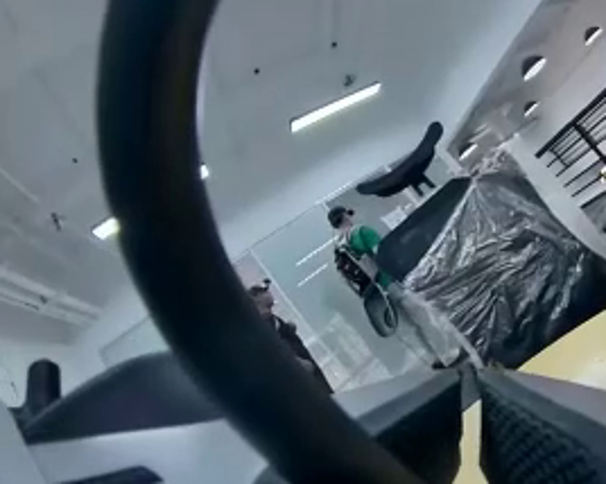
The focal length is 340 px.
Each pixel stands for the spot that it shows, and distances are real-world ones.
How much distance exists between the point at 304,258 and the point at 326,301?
62.7 centimetres

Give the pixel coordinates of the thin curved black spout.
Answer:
[188, 197]

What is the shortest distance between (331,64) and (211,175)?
2.209 metres

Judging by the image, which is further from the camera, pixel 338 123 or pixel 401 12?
pixel 338 123

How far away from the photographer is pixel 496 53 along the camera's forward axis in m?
3.245

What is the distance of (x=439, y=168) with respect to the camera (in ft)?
17.013

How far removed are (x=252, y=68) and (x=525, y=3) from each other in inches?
125.61

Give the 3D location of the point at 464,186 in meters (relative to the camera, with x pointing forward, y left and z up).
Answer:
(0.950, -0.479, 0.168)

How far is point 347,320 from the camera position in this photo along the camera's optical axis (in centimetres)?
435.7

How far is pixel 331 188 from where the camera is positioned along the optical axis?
4916mm

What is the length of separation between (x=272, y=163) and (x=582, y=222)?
180.86 inches

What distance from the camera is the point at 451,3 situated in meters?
3.343

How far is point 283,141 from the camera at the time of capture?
5.119 m

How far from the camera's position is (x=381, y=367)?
413.7 centimetres

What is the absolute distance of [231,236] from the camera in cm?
477.4

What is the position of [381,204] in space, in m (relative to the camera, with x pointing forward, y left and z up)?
(4.888, -1.091, 0.534)

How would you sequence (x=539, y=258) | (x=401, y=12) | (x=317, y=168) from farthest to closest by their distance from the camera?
1. (x=317, y=168)
2. (x=401, y=12)
3. (x=539, y=258)

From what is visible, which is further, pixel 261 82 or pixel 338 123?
pixel 338 123
